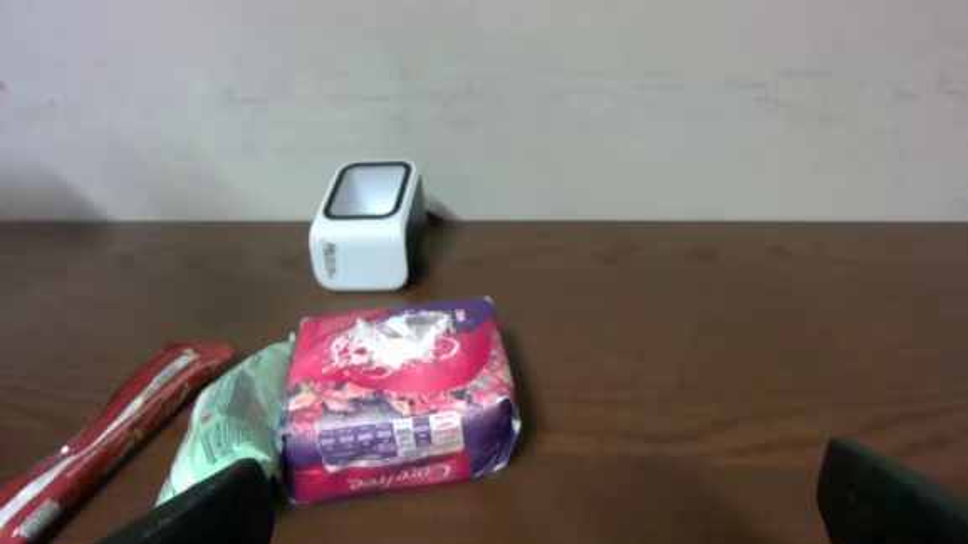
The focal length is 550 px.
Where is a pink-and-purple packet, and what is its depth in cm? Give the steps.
Pixel: (400, 420)
Endpoints: (284, 413), (511, 380)
Apparent span = √((511 - 284)² + (413 - 380)²) = 229 px
Physical span ≈ 12.0 cm
Depth = focal length × physical span / apparent span = 550 × 12.0 / 229 = 28.8 cm
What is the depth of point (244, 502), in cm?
8.6
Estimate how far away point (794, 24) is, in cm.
48.4
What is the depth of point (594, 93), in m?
0.53
